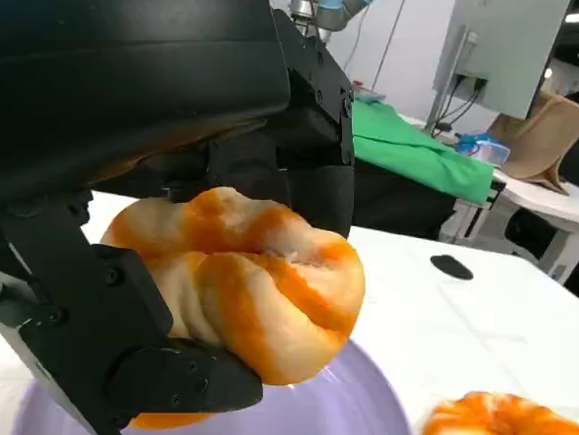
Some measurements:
Order the surface at (535, 244) and the surface at (384, 396) by distance to the camera: which is closest?
=> the surface at (384, 396)
Checking: how far is the surface at (372, 48) from my camera right now?
=> 1967 millimeters
Camera-to-surface at (182, 431) range?
=> 210 millimeters
what's the real distance the surface at (544, 54) to the surface at (384, 396)
=> 1044 millimeters
Which object, the surface at (478, 19) or the surface at (544, 54), has more distance to the camera?
=> the surface at (478, 19)
Range to the surface at (374, 325)?
=> 353 millimeters
How long would a straight line from the surface at (182, 431) to the surface at (535, 244) be?
=> 1664 millimeters
